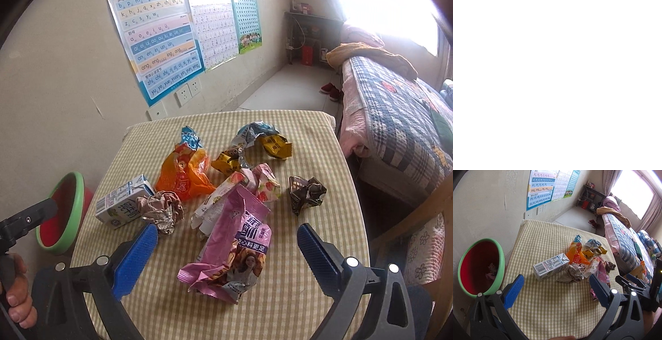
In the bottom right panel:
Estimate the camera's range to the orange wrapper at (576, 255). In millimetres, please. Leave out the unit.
301

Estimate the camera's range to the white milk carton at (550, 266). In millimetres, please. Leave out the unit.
224

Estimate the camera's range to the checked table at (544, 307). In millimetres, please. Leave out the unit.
196

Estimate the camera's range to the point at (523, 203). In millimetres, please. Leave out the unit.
487

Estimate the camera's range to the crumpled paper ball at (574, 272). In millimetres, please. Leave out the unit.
234

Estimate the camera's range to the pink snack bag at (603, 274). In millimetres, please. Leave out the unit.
258

